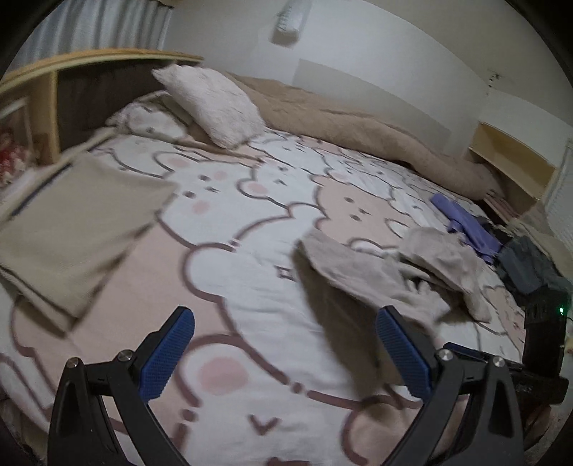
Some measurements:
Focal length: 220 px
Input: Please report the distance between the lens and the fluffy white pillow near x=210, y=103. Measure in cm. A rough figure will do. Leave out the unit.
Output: 52
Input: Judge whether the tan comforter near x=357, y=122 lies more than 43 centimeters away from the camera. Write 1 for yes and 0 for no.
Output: 1
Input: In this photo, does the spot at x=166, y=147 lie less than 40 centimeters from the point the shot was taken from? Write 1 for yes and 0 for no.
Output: 0
